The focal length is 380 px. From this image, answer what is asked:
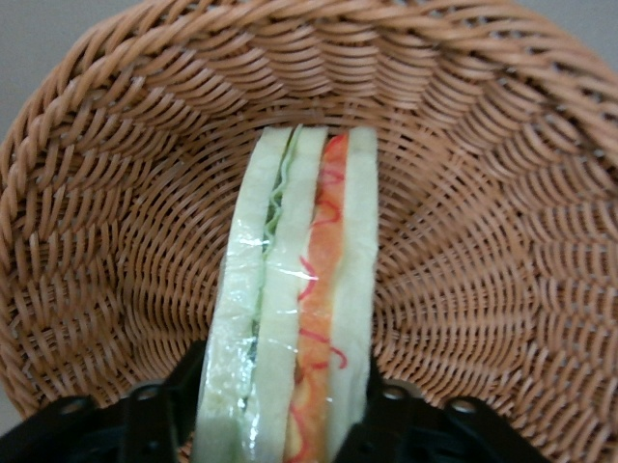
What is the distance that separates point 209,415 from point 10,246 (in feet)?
0.376

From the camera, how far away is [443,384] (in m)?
0.204

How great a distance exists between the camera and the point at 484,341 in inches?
7.62

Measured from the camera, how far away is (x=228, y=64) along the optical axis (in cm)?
13.7

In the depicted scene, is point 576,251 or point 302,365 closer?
point 302,365

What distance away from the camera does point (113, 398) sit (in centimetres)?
20.3

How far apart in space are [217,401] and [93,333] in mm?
127

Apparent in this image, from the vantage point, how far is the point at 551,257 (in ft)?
0.559

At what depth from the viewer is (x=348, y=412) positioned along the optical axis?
0.353 ft

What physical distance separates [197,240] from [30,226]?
6.8 cm

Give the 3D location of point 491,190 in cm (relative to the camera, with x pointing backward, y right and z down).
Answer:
(-17.2, 8.3, -2.1)

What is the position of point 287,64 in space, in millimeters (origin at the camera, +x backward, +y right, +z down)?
(-141, -9, -65)

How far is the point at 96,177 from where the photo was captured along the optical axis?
16.1 cm

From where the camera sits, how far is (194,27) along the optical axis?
12.0cm

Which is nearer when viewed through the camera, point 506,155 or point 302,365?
point 302,365

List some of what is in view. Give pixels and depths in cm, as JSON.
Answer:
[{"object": "woven basket", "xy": [484, 242], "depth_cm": 17.5}, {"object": "sandwich", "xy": [298, 309], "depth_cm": 11.4}]

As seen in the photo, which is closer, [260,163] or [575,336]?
[260,163]

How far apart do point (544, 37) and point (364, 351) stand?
0.355 ft
